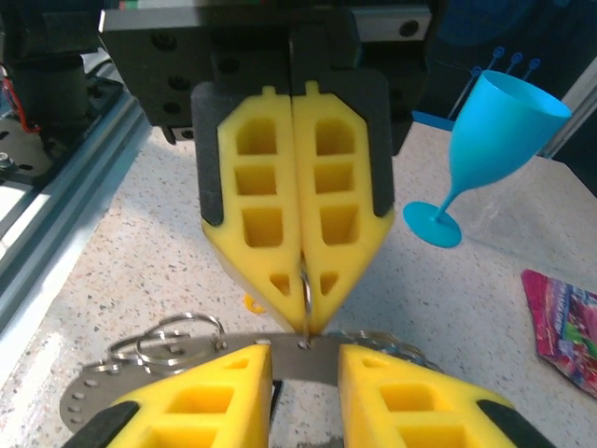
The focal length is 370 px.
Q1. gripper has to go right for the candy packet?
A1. yep

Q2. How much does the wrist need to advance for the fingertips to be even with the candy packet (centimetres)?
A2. 20.8 cm

